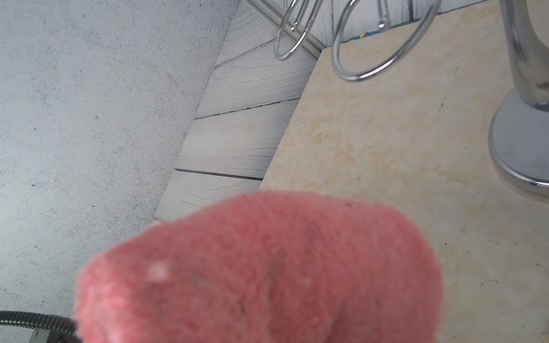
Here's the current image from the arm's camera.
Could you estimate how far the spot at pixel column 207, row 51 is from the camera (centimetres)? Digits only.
69.8
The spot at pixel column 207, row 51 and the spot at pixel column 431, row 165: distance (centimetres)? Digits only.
52.7
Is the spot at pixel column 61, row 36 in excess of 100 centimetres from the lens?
no
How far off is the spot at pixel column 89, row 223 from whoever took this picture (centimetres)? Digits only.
63.8
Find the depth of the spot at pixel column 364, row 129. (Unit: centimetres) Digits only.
54.8
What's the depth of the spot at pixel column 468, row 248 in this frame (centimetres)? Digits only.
34.3
